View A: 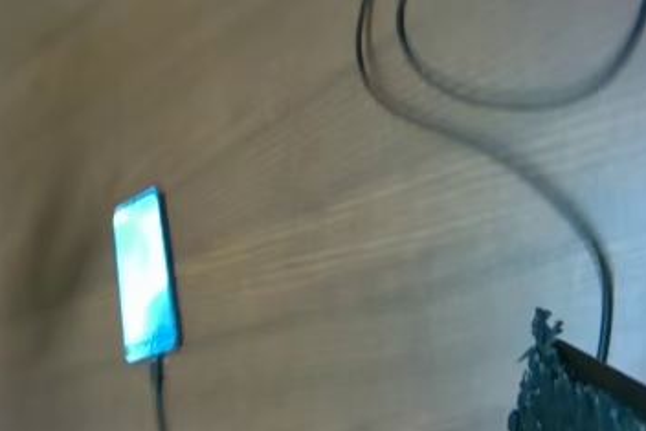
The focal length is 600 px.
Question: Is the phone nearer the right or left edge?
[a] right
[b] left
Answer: b

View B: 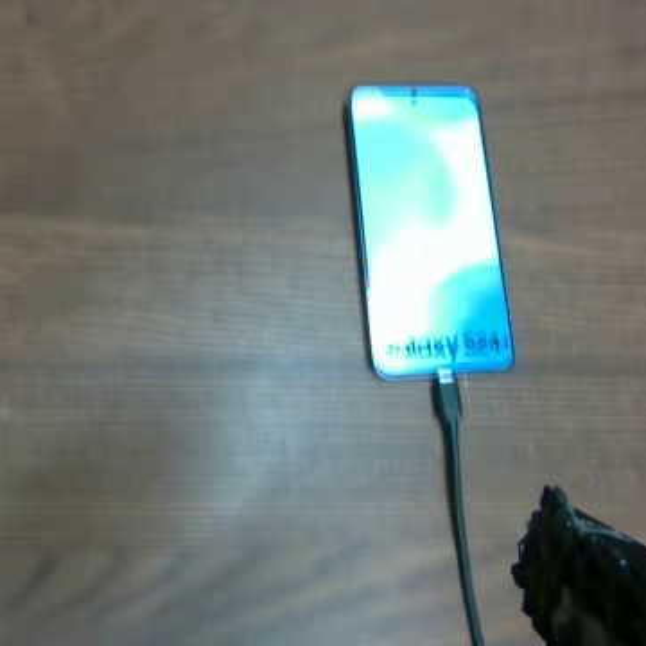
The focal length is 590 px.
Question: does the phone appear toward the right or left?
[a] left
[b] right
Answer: b

